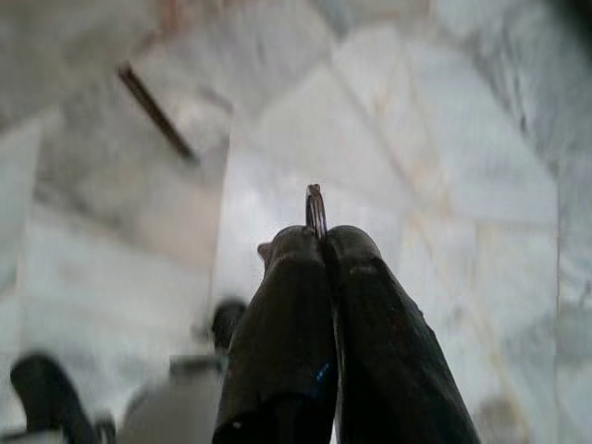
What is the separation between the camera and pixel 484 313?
0.700 m

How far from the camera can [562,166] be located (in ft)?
2.458

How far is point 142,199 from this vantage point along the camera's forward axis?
637 millimetres

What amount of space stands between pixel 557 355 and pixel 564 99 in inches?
20.44

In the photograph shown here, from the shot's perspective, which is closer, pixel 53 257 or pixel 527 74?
pixel 53 257

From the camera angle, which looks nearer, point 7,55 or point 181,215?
point 7,55

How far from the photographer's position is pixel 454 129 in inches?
28.35

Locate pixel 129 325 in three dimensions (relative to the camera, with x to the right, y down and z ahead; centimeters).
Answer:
(-28.3, 19.3, 61.9)

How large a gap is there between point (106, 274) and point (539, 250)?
799mm

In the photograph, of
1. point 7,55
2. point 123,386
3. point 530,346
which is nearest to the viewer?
point 7,55

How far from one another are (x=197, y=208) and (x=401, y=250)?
14.82 inches

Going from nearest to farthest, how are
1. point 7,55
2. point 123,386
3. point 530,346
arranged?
point 7,55 → point 123,386 → point 530,346

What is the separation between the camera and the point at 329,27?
0.697m

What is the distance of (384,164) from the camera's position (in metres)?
0.695

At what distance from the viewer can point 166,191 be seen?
0.642 metres

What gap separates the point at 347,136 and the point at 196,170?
28.0 centimetres

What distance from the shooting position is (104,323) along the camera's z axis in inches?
24.24

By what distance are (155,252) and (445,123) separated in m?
0.585

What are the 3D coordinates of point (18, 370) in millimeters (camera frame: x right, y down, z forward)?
(-442, 256, 585)

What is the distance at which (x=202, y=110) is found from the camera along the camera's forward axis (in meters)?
0.659

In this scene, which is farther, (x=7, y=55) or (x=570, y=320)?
(x=570, y=320)

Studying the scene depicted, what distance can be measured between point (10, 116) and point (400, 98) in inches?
23.61

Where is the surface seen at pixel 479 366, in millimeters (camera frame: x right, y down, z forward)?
(342, 295, 693)
